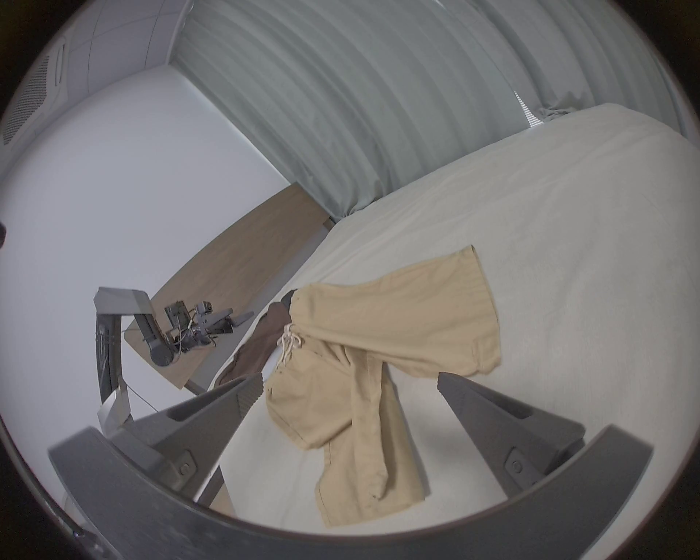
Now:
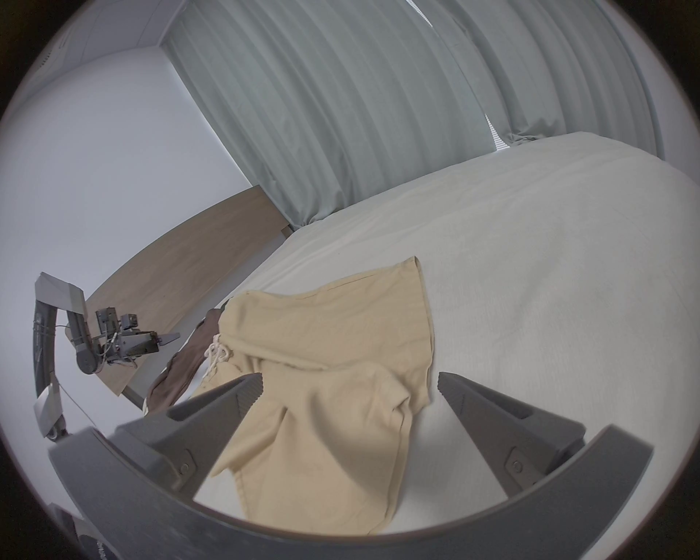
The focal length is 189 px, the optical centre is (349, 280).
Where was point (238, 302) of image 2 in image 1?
[305, 293]
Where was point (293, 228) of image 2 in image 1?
[334, 220]
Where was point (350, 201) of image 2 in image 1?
[389, 188]
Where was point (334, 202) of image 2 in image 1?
[373, 191]
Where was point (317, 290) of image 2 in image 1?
[378, 279]
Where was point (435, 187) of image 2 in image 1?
[476, 171]
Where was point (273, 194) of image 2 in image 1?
[312, 189]
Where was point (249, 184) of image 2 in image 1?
[287, 182]
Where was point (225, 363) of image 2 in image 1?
[299, 350]
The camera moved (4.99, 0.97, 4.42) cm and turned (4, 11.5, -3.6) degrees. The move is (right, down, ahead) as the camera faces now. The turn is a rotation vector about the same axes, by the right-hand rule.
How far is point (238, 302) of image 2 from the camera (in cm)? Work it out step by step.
Same point in image 1: (305, 293)
Lens distortion: too large to triangulate
Depth ≈ 40.5 cm
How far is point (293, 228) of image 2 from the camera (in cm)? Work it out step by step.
Same point in image 1: (334, 220)
Lens distortion: small
Corrected for the turn = (334, 220) rotated by (-4, -11.5, 3.6) degrees = (299, 230)
Disparity in x = 299 − 293 = 6 px, too small to triangulate
Depth ≈ 141.1 cm
